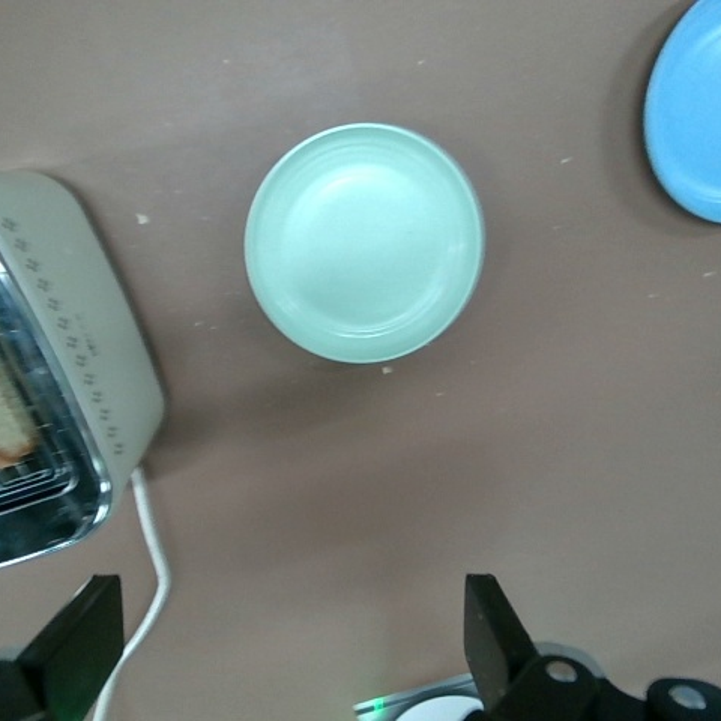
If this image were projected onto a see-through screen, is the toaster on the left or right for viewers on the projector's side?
Left.
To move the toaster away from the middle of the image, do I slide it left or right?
Left.
